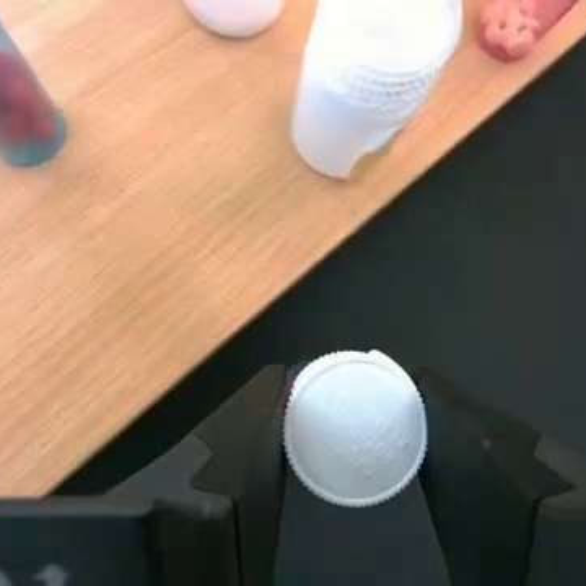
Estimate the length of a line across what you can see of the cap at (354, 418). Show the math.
Actual size ≈ 2.6 cm
Edge pixels: (354, 352), (354, 505)
Size in the image = 505 - 352 = 153 px
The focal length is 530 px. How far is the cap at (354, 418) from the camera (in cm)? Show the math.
Depth = focal length × actual size / size in the image = 530 × 2.6 / 153 = 9.0 cm
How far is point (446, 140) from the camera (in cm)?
16.6
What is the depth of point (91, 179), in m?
0.15
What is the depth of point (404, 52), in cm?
11.3
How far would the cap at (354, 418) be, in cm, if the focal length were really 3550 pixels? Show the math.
Depth = focal length × actual size / size in the image = 3550 × 2.6 / 153 = 60.3 cm
